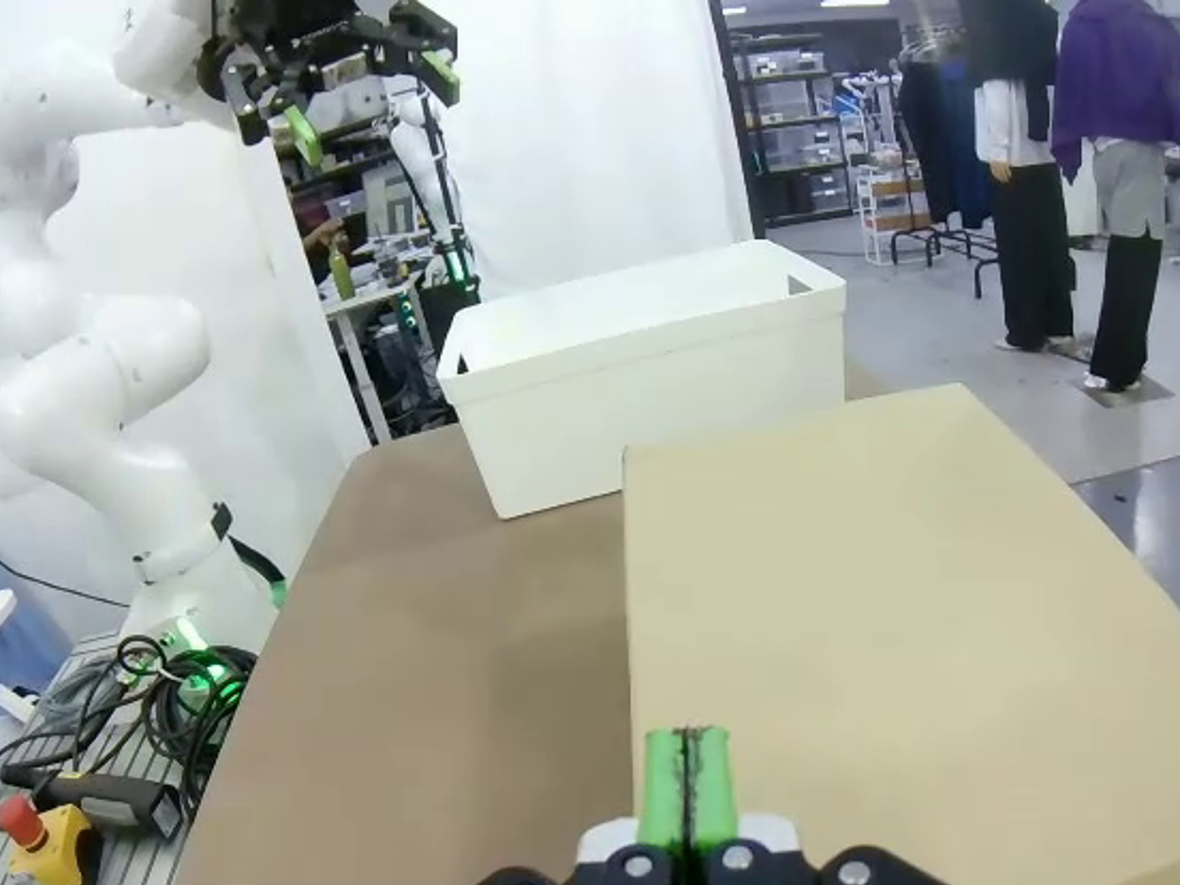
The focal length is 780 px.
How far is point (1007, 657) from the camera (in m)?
0.253
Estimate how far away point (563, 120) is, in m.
1.866
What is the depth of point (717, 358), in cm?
62.3
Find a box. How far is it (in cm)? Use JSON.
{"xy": [717, 340], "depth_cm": 61.4}
